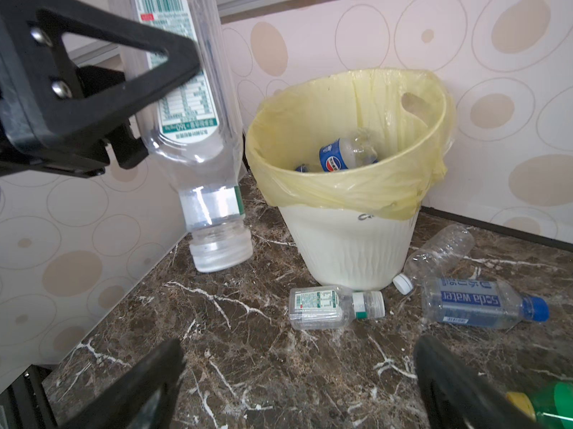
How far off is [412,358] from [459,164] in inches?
14.01

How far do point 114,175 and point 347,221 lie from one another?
573mm

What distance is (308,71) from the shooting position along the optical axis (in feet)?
1.741

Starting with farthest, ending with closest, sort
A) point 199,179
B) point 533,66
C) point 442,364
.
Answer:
1. point 533,66
2. point 199,179
3. point 442,364

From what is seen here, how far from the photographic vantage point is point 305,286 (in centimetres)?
50.2

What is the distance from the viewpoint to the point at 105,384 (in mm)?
486

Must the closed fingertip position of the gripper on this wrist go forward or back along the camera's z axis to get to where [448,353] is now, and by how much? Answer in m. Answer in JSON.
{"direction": "back", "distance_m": 0.018}

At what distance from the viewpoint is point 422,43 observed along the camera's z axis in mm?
375

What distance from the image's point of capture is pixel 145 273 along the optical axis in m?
0.709

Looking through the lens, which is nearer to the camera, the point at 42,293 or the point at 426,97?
the point at 426,97

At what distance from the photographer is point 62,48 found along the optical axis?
0.113 m

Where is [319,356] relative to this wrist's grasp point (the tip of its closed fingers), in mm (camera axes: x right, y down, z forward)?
(54, 177, 316)

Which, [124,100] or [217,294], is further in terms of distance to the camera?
[217,294]

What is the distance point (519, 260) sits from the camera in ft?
1.362

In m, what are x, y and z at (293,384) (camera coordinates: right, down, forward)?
(0.012, 0.260, 0.395)

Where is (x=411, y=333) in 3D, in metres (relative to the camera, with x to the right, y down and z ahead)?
(0.210, 0.186, 0.393)

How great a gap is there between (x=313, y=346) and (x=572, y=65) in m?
0.534

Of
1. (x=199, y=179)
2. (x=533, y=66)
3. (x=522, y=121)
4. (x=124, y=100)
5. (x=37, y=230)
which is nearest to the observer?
(x=124, y=100)

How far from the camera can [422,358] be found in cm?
8.6

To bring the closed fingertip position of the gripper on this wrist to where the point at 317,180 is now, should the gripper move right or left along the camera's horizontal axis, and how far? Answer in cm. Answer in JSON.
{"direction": "right", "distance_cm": 2.9}

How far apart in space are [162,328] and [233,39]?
647 millimetres

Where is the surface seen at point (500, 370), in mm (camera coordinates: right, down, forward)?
(309, 211, 331)

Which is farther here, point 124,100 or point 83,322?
point 83,322

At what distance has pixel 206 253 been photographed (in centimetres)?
14.7

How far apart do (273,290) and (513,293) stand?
1.329ft

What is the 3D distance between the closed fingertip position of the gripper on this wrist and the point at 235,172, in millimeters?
101

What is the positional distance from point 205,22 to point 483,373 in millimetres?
501
